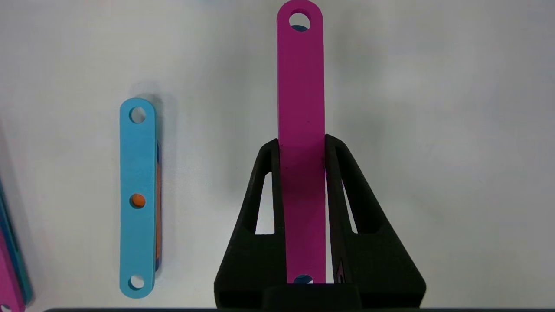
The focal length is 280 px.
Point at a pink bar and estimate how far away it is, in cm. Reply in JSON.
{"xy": [301, 86], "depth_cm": 12.2}
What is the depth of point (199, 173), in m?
0.18
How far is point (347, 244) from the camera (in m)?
0.08
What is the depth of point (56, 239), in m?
0.18
